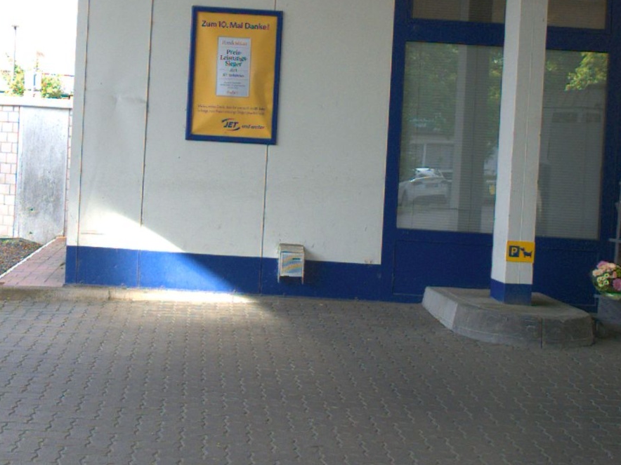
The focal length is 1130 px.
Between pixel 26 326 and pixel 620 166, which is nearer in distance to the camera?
pixel 26 326

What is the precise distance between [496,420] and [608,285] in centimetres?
258

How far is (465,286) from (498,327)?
1.33 metres

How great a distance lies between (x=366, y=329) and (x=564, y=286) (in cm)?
214

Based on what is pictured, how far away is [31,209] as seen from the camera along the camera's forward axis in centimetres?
1383

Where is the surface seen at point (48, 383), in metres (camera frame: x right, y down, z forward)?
(-1.49, 0.83, 6.42)

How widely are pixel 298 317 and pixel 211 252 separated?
1008 mm

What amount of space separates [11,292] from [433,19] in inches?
159

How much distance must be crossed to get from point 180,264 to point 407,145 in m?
2.09

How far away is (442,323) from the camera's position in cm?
868

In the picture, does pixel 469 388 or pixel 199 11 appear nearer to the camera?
pixel 469 388

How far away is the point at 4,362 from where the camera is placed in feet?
22.7

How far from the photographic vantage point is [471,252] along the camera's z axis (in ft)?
31.3

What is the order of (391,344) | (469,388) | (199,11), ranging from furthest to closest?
1. (199,11)
2. (391,344)
3. (469,388)

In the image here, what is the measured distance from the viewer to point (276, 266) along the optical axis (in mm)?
9363

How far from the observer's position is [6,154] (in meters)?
13.9

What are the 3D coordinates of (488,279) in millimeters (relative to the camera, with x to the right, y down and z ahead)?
(1446, 360, 9545)

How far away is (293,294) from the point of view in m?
9.36

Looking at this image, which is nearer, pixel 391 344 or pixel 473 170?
pixel 391 344

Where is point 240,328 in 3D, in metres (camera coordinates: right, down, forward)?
(-0.50, 0.66, 8.17)

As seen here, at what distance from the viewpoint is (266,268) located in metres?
9.30

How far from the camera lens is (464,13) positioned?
31.1ft

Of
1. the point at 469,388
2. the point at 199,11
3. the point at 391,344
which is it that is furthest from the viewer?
the point at 199,11
